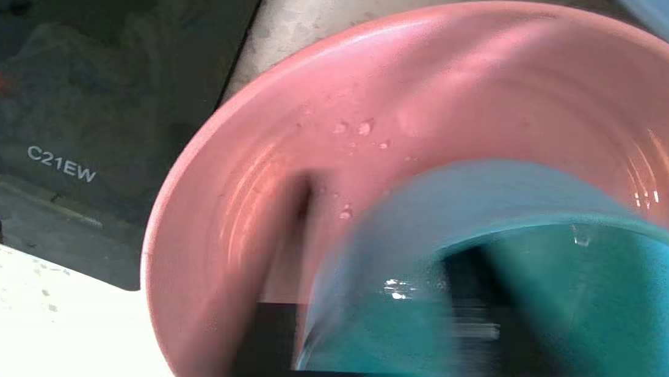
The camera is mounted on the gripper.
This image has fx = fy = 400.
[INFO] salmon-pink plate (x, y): (433, 90)
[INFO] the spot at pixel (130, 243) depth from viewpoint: 164 mm
